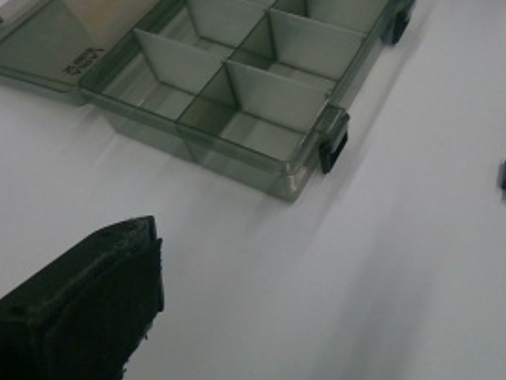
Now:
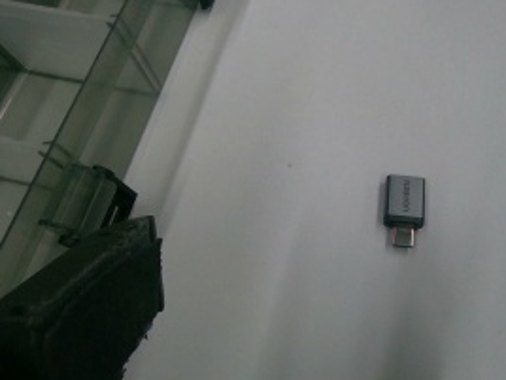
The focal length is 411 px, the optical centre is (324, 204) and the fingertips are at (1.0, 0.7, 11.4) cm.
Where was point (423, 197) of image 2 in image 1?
out of view
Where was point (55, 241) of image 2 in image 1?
[317, 146]
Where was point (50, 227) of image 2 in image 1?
[320, 135]
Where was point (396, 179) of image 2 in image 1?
out of view
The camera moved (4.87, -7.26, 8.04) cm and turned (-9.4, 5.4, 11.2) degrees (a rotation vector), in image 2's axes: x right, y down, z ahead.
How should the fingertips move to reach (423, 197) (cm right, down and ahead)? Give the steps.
Match in image 1: out of view, so can't triangulate
Depth by eye ≈ 15.1 cm
Right of the camera = (x − centre x) × depth / focal length = (423 − 324) × 15.1 / 411 = 3.6 cm
Down from the camera = (y − centre y) × depth / focal length = (197 − 204) × 15.1 / 411 = -0.3 cm
From the fingertips = (right, down, depth) − fingertips = (3.6, -0.3, 15.1) − (1.0, 0.7, 11.4) = (2.6, -1.0, 3.7) cm
Between the fingers? no
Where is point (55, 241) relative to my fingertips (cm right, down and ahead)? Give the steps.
Match in image 1: (317, 146)
Lens distortion: small
With the camera's turn undone = (317, 146) rotated by (9.4, -5.4, -11.2) degrees = (259, 81)
Shift in x = 259 − 55 = 204 px
Pixels from centre = 259 − 324 = -65 px
Depth = (focal length × move right − pixels from centre × move ahead) / shift = (411 × 4.87 − (-65) × 8.04) / 204 = (2001.57 − (-522.6)) / 204 = 2524.17 / 204 = 12.4 cm
Right of the camera = (x − centre x) × depth / focal length = (55 − 324) × 12.4 / 411 = -8.1 cm
Down from the camera = (y − centre y) × depth / focal length = (241 − 204) × 12.4 / 411 = 1.1 cm
From the fingertips = (right, down, depth) − fingertips = (-8.1, 1.1, 12.4) − (1.0, 0.7, 11.4) = (-9.1, 0.4, 1.0) cm
Between the fingers? no
